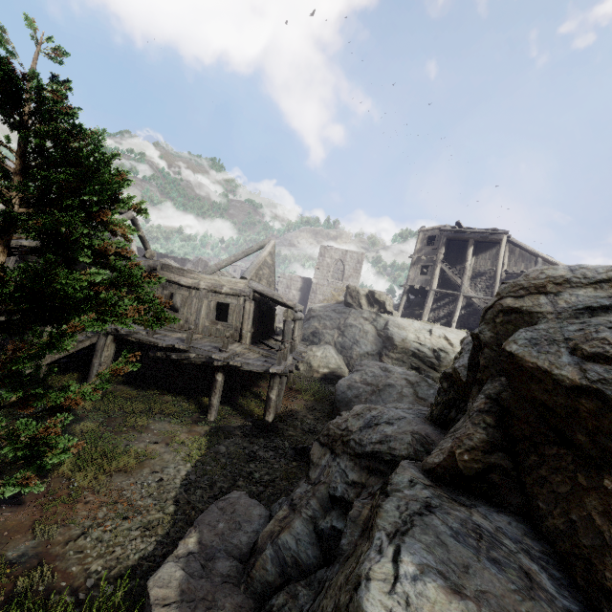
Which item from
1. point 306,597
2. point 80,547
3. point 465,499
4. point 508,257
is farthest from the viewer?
point 508,257

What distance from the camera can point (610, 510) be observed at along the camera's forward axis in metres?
2.56

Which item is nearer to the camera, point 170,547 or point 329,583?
point 329,583

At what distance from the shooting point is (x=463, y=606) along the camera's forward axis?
2367 mm

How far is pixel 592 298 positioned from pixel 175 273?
14812 millimetres

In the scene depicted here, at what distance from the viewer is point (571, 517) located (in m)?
2.84

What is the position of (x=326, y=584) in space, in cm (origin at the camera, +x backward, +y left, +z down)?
(-382, -26, 348)

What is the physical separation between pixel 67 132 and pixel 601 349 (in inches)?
271

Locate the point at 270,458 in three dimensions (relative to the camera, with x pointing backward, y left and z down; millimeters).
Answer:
(-9797, 1148, 4883)

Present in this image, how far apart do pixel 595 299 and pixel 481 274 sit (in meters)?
26.3

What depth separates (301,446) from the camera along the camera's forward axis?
34.4 feet

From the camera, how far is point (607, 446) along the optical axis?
2.64 meters

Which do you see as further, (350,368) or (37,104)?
(350,368)

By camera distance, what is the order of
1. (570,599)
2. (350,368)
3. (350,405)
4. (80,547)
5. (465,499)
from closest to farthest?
1. (570,599)
2. (465,499)
3. (80,547)
4. (350,405)
5. (350,368)

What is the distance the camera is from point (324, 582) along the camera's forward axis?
3.91 meters

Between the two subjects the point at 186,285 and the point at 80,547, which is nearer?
the point at 80,547

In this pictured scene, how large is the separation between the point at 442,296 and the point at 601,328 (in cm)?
2683

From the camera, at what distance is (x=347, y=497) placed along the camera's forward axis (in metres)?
5.44

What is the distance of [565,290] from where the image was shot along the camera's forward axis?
404cm

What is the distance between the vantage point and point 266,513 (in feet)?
20.5

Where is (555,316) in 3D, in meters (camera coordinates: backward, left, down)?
(-3.74, -3.05, 0.13)

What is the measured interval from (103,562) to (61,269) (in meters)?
5.37

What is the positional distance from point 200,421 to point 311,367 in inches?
443
